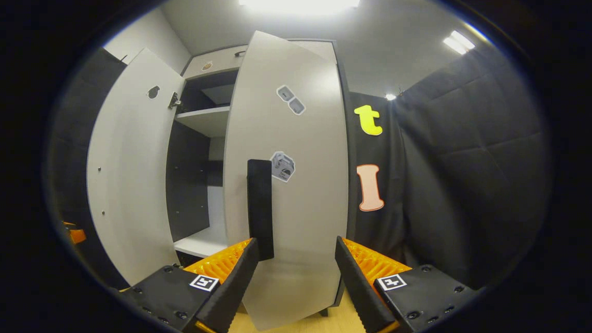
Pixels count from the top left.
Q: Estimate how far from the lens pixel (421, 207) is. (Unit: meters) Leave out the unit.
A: 0.719
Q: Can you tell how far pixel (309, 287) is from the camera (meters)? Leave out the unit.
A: 0.295
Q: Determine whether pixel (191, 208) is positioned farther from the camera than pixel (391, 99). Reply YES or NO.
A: NO
